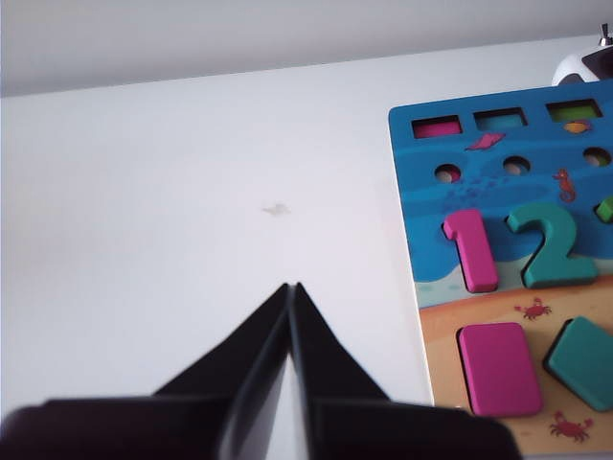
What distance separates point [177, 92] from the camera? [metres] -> roughly 0.454 m
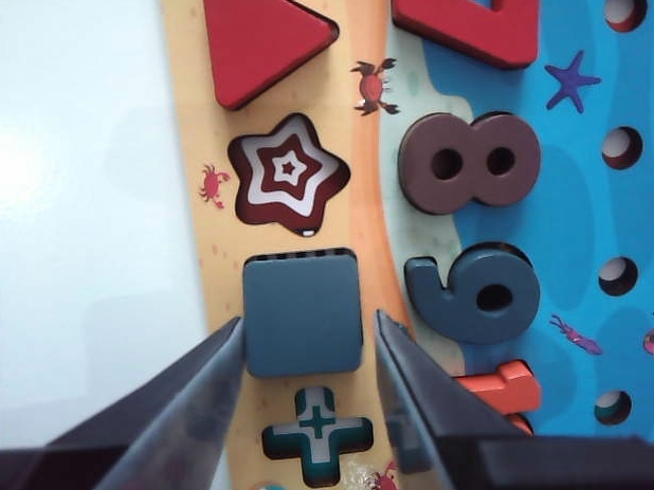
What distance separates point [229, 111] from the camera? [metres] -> roughly 0.134 m
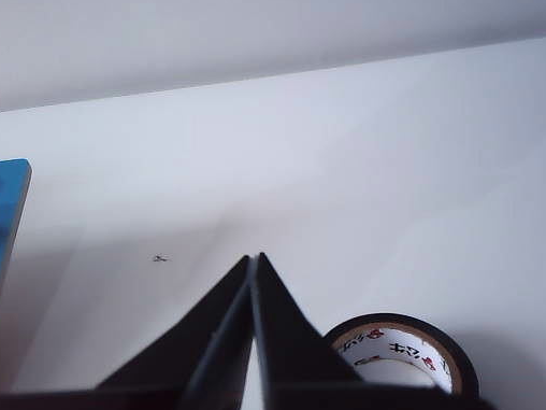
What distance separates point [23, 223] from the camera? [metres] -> roughly 0.346 m
